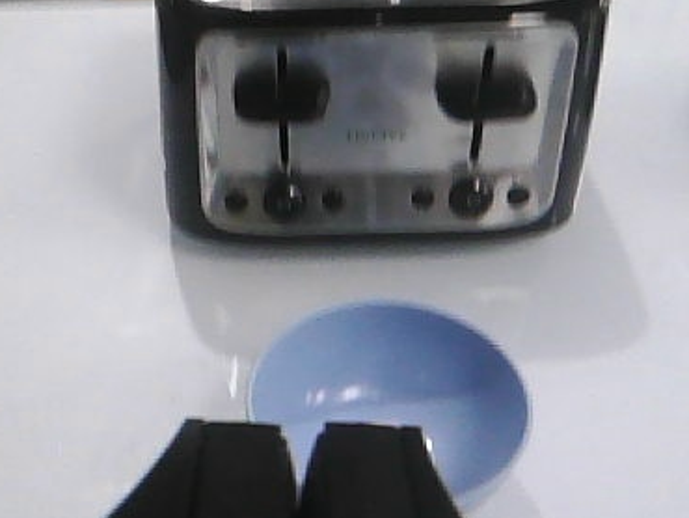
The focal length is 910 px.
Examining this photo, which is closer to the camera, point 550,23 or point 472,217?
point 550,23

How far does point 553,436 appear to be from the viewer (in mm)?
487

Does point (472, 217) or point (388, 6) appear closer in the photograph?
point (388, 6)

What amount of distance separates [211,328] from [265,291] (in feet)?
0.150

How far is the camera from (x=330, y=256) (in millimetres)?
595

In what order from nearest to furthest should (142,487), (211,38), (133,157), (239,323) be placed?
1. (142,487)
2. (211,38)
3. (239,323)
4. (133,157)

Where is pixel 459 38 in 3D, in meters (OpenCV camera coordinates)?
(0.062, -0.120, 0.504)

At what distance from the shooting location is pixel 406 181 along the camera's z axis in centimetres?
56.2

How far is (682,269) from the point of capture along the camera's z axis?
0.593 metres

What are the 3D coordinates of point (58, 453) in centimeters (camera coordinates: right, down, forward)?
(-14.9, 10.2, 46.9)

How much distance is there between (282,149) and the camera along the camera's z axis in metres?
0.541

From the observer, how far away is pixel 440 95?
52.5 centimetres

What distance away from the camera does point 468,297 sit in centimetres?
56.9

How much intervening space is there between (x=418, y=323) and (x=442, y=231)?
0.361 feet

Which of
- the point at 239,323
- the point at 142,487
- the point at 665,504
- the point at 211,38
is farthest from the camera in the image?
the point at 239,323

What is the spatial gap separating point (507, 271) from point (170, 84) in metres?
0.240

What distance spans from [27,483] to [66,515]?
3.0cm

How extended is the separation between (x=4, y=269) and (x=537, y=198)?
0.340 metres

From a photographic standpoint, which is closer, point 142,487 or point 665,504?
point 142,487

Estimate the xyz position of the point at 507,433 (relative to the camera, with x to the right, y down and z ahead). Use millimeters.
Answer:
(77, 82, 433)

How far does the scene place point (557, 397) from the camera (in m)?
0.508

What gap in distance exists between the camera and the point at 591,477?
46.8cm

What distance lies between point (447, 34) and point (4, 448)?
0.323 metres
